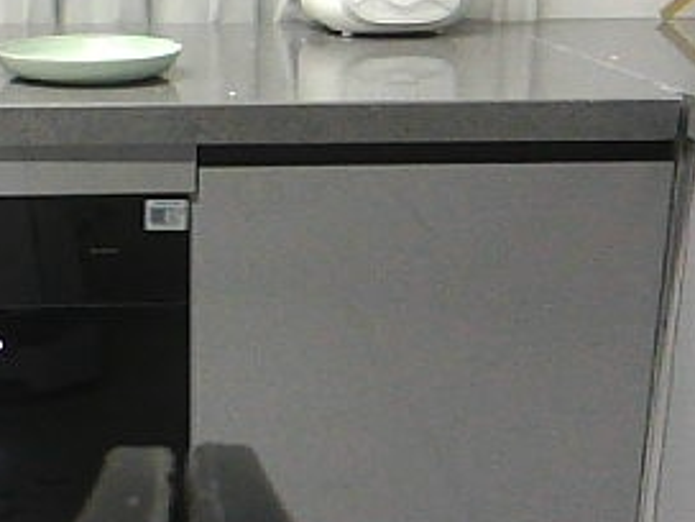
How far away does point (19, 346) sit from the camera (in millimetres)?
1205

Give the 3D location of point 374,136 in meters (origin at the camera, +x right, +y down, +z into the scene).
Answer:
(0.025, -0.115, 1.188)

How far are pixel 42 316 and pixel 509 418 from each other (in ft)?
1.568

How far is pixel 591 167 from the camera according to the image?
48.80 inches

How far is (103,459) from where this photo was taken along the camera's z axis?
1255mm

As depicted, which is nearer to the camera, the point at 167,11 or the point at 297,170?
the point at 297,170

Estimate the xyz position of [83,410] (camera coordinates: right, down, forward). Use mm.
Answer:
(-260, 149, 1236)

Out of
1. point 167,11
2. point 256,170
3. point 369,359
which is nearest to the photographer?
point 256,170

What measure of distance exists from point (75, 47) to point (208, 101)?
26.2 cm

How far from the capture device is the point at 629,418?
1332mm

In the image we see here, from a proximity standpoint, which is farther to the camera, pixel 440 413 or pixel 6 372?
pixel 440 413

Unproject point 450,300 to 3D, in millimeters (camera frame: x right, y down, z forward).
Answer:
(100, 39, 1258)

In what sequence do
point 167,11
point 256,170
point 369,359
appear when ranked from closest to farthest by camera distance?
point 256,170 < point 369,359 < point 167,11

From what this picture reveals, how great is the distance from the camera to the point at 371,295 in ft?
4.077

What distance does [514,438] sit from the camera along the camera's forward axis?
1.318 m

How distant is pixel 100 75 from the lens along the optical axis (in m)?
1.206

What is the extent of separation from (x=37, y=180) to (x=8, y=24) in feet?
2.054

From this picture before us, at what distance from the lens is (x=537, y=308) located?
1.276 metres

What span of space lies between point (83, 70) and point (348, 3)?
478mm

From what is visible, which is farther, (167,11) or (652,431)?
(167,11)

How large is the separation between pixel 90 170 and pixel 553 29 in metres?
0.769

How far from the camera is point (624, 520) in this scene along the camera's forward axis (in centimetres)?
137.0

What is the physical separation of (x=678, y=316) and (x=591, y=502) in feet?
0.726
